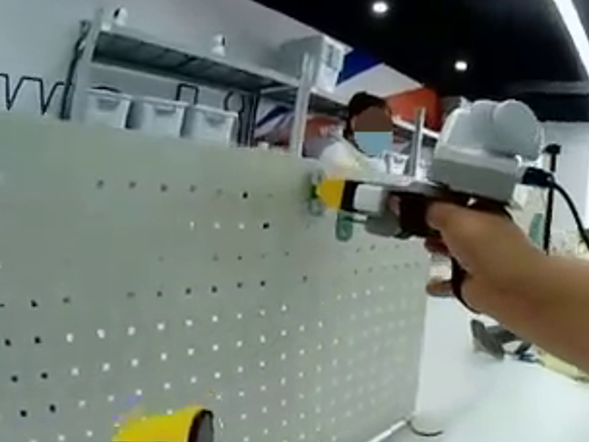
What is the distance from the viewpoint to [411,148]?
3.70 m

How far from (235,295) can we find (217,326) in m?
0.03

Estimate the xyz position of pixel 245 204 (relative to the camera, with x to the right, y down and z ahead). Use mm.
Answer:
(-43, -14, 348)

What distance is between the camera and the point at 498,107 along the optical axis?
25.0 cm

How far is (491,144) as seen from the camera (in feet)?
0.83

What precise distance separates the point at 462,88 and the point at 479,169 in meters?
5.40

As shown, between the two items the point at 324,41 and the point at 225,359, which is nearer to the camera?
the point at 225,359

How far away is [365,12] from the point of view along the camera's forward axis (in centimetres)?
363.6

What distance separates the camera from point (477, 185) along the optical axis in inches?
10.12

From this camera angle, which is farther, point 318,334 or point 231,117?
point 231,117

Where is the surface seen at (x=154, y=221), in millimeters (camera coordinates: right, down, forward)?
(-107, 1, 296)

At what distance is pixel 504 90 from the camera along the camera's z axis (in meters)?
4.86

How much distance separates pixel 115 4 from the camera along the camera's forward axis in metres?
2.30

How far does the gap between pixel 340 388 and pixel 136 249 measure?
29.2cm

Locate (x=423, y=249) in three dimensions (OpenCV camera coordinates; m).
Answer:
(0.177, 0.039, 0.545)

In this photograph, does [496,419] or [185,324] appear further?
[496,419]

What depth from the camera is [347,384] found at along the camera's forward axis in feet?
1.52

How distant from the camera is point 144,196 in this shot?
289mm

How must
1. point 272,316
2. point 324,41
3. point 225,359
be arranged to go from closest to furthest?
point 225,359 → point 272,316 → point 324,41

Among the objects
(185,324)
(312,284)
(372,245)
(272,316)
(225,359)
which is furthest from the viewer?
(372,245)

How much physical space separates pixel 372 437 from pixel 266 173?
1.280 feet

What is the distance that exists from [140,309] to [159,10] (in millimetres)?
2847

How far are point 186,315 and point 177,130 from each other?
206.5cm
